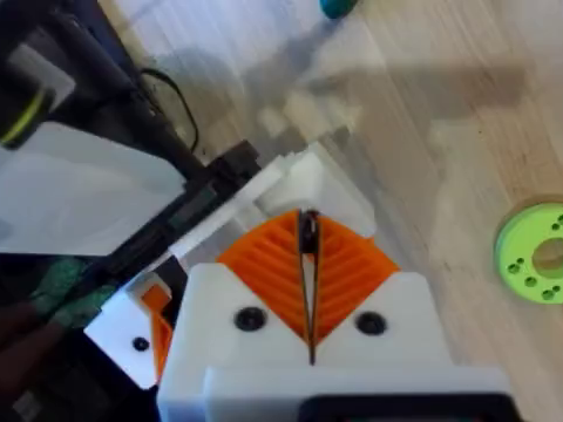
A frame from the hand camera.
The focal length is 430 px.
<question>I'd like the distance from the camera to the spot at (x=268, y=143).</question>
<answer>Approximately 39.1 cm.</answer>
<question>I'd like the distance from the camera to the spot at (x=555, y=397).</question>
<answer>Approximately 40.8 cm.</answer>
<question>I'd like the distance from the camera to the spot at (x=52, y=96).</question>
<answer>Approximately 13.0 cm.</answer>
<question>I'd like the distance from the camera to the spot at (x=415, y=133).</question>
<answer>Approximately 36.2 cm.</answer>
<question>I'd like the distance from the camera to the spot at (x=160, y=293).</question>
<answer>Approximately 26.5 cm.</answer>
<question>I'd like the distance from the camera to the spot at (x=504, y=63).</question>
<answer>Approximately 33.4 cm.</answer>
